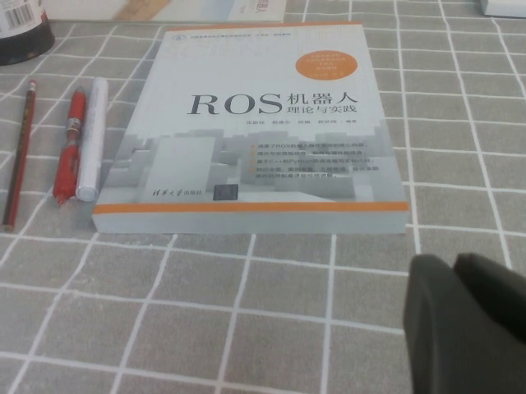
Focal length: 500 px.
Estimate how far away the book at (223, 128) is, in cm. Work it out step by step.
Physical size ≈ 18.5 cm
Endpoints: (126, 128), (386, 128)
Apparent size = 386 − 126 = 260 px
Depth = focal length × physical size ÷ apparent size = 500 × 18.5 ÷ 260 = 35.6 cm
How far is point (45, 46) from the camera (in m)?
0.499
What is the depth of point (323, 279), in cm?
27.3
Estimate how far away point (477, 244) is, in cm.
28.7
